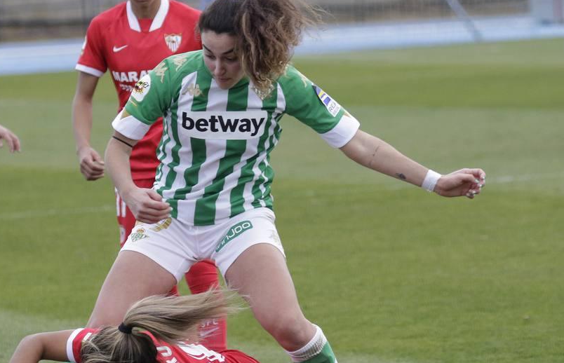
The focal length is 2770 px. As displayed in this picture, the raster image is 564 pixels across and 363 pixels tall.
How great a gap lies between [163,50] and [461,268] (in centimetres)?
583

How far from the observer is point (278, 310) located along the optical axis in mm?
9816

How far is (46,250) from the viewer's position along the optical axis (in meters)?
21.2

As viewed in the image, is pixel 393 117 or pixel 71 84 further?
pixel 71 84

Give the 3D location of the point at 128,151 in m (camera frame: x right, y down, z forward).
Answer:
(-0.58, -0.11, 10.40)

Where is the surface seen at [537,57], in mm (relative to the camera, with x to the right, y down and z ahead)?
(5082, -2460, 55353)

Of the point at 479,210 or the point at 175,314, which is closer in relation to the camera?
the point at 175,314

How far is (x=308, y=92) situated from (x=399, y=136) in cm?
2305

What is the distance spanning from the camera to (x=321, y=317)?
15913mm

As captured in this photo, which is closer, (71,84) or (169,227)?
(169,227)

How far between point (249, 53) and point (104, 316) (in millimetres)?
1141

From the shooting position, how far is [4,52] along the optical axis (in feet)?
245

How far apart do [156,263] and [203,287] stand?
4.33 feet

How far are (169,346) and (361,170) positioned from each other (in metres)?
18.7

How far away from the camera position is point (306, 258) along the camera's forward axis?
63.8 ft

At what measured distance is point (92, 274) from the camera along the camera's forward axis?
19152 millimetres

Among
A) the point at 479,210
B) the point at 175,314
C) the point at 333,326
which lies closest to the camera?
the point at 175,314

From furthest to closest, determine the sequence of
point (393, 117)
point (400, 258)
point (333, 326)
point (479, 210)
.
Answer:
point (393, 117) > point (479, 210) > point (400, 258) > point (333, 326)

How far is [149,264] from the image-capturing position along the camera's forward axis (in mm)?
10307

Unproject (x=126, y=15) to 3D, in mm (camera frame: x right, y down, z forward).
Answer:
(-721, -773, 12877)

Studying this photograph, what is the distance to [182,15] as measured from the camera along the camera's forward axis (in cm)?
1277

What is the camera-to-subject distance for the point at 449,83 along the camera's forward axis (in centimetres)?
4656

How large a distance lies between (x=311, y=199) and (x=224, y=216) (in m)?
14.7
